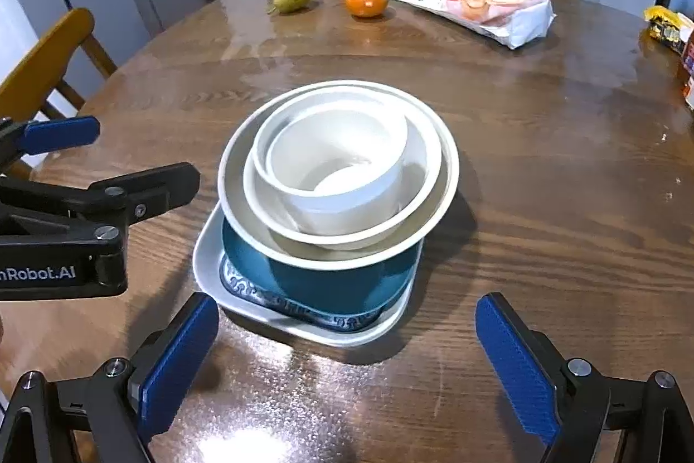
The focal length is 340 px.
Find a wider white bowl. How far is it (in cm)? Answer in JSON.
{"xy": [423, 219], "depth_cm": 17.1}
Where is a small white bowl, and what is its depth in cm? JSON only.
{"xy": [334, 157], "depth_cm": 22.6}
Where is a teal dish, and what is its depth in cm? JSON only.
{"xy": [349, 292], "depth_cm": 18.9}
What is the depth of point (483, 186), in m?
0.256
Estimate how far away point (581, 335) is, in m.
0.177
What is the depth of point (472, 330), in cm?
19.4
